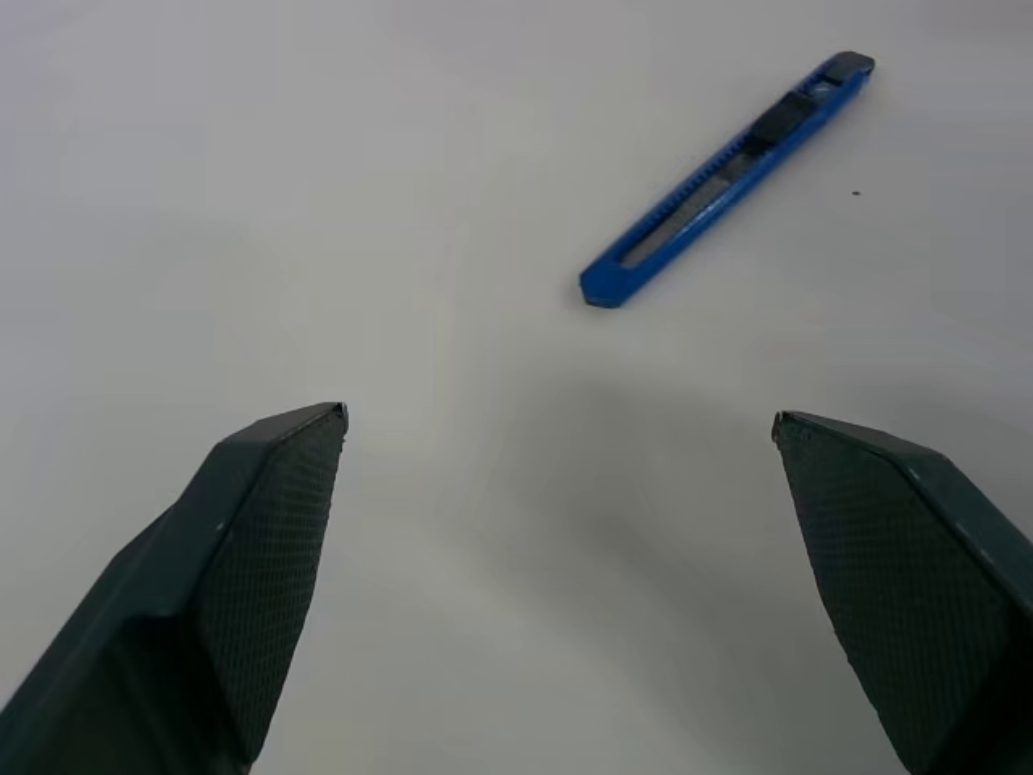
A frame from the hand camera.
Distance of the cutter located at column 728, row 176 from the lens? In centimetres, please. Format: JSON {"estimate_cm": 18.6}
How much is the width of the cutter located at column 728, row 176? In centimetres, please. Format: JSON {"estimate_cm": 1.6}
